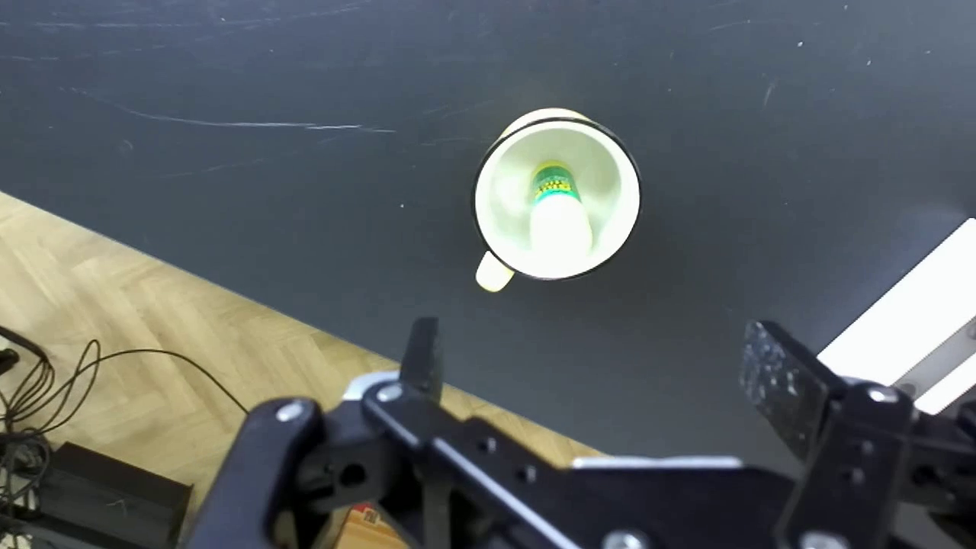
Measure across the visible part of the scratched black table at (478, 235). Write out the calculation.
Physical size ≈ 62.5 cm
Edges: (106, 235), (947, 235)
Size in pixels = 947 - 106 = 841 px
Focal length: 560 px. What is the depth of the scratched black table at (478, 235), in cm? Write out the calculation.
Distance = focal length * physical size / size in pixels = 560 * 62.5 / 841 = 41.6 cm
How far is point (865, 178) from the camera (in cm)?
38.5
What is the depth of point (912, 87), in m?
0.36
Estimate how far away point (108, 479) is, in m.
1.48
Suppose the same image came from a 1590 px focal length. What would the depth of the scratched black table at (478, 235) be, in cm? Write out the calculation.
Distance = focal length * physical size / size in pixels = 1590 * 62.5 / 841 = 118.2 cm
